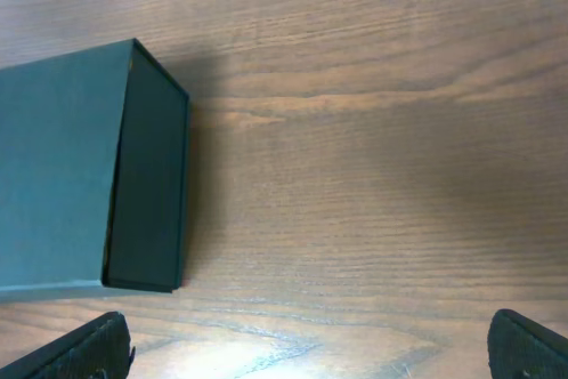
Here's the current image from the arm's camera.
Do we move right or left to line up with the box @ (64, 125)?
Left.
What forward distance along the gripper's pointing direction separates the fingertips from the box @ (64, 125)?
~18.5 centimetres.
